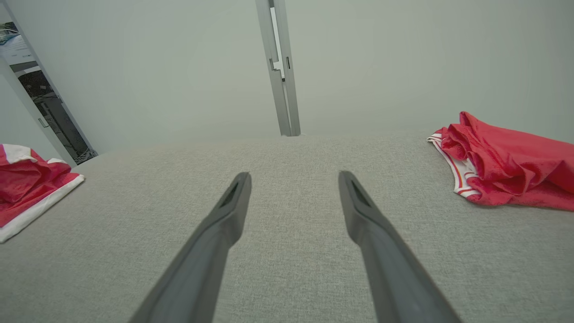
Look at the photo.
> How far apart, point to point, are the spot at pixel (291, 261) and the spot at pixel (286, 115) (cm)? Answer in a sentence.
The Euclidean distance from the spot at pixel (291, 261) to the spot at pixel (286, 115) measures 62.4 centimeters.
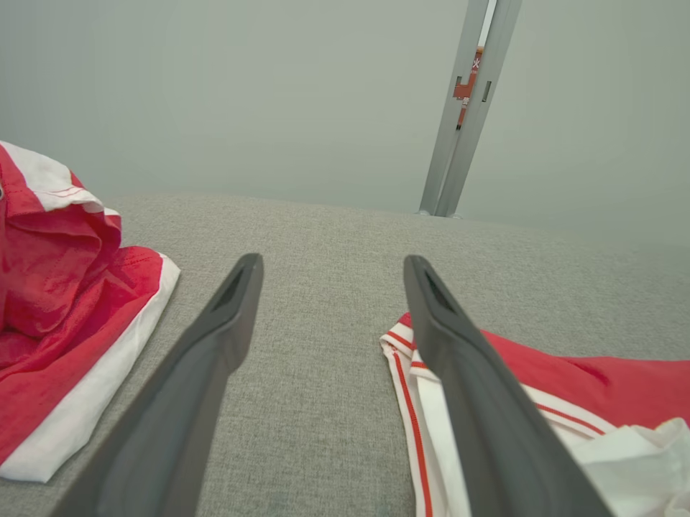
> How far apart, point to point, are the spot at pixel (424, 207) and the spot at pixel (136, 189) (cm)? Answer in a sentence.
The Euclidean distance from the spot at pixel (424, 207) to the spot at pixel (136, 189) measures 63.3 centimeters.
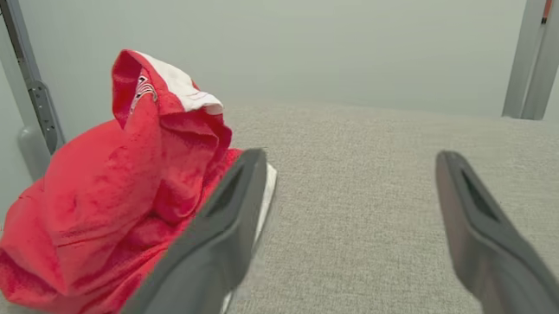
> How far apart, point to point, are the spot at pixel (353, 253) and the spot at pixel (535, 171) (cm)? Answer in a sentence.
The Euclidean distance from the spot at pixel (353, 253) to the spot at pixel (535, 171) measures 19.3 centimeters.
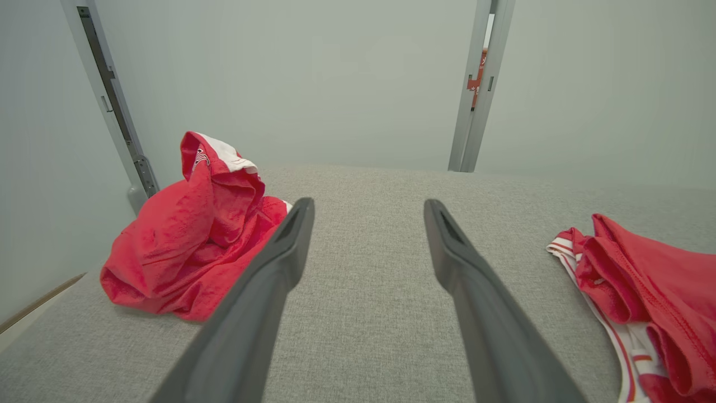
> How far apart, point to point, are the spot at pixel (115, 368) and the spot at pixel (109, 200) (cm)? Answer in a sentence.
The Euclidean distance from the spot at pixel (115, 368) to the spot at pixel (109, 200) measures 58.6 centimeters.
